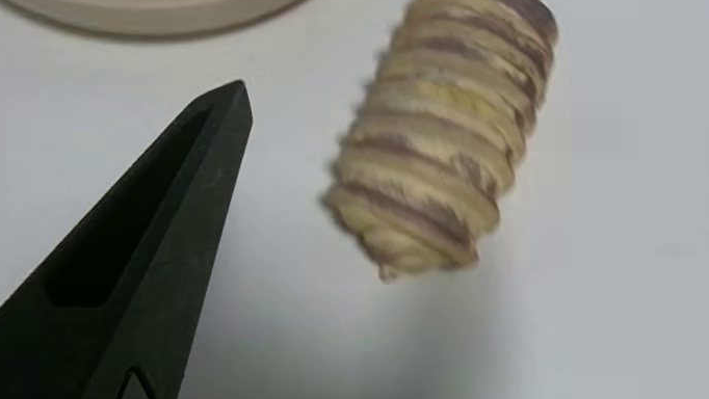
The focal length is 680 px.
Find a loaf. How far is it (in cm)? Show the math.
Location: (443, 117)
Edges: (365, 93), (524, 155)
Span in pixels = √((524 − 365)² + (155 − 93)²) = 171 px
Real span ≈ 6.7 cm
Depth = focal length × real span / span in pixels = 680 × 6.7 / 171 = 26.6 cm
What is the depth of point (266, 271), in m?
0.249
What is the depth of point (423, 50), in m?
0.268
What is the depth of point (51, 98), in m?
0.272
